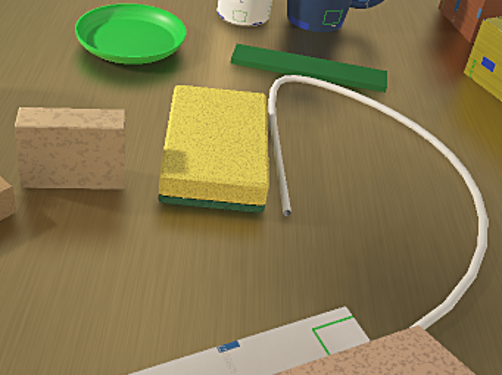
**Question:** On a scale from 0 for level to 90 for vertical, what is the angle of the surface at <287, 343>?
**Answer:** About 0°

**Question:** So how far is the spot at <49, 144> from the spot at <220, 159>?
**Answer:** About 4.5 inches

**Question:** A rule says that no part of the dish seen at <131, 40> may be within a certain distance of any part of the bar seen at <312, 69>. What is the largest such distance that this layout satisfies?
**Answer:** About 1.8 inches

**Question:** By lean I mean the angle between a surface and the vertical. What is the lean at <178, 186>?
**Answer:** About 1°

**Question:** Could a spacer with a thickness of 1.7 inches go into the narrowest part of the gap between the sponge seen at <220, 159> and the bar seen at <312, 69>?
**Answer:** Yes

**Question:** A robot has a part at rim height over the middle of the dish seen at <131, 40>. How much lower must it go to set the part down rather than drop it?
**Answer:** About 0.5 inches

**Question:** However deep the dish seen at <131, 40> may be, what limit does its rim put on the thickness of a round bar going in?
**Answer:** About 3.8 inches

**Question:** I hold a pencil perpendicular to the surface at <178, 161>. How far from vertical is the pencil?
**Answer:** About 0°

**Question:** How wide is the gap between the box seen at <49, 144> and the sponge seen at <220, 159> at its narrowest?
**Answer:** About 1.0 inches

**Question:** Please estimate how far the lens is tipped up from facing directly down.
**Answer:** About 49°

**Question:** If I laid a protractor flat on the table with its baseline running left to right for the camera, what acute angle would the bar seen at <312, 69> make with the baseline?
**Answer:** About 10°

